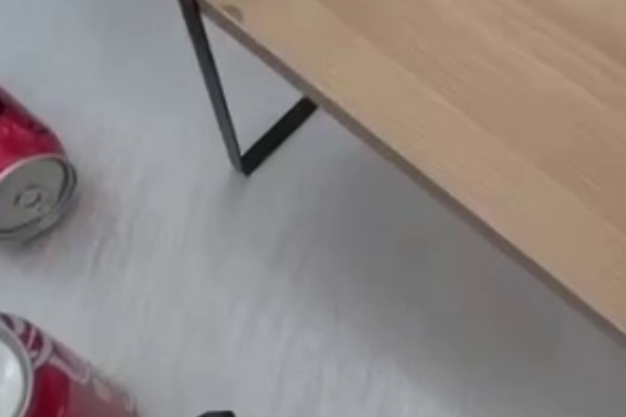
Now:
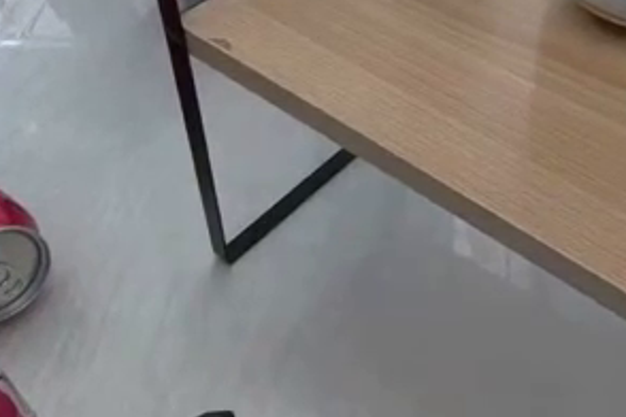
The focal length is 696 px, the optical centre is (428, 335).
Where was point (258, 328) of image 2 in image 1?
[275, 245]
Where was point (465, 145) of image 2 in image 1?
[471, 146]
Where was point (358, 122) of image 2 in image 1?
[369, 117]
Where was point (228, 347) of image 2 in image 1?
[248, 263]
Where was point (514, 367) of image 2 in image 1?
[513, 293]
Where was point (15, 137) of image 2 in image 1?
[27, 17]
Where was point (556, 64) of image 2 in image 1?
[575, 40]
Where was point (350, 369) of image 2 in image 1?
[360, 289]
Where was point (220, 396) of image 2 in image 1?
[241, 312]
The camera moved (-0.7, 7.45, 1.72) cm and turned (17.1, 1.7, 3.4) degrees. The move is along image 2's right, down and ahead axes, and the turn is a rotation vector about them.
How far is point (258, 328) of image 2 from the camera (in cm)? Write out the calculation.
Same point in image 1: (275, 245)
Lens distortion: small
Corrected for the turn = (275, 245) rotated by (-17.1, -1.7, -3.4) degrees = (253, 464)
Shift in y = 464 - 328 = 136 px
Pixels from centre = 464 - 335 = 129 px
Depth = (focal length * move down - pixels from centre * move ahead) / shift = (696 * 7.45 - 129 * 1.72) / 136 = (5185.2 - 221.88) / 136 = 4963.32 / 136 = 36.5 cm
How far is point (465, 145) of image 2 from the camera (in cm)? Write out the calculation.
Same point in image 1: (471, 146)
Lens distortion: small
Corrected for the turn = (471, 146) rotated by (-17.1, -1.7, -3.4) degrees = (444, 357)
Shift in y = 357 - 145 = 212 px
Pixels from centre = 357 - 335 = 22 px
Depth = (focal length * move down - pixels from centre * move ahead) / shift = (696 * 7.45 - 22 * 1.72) / 212 = (5185.2 - 37.84) / 212 = 5147.36 / 212 = 24.3 cm
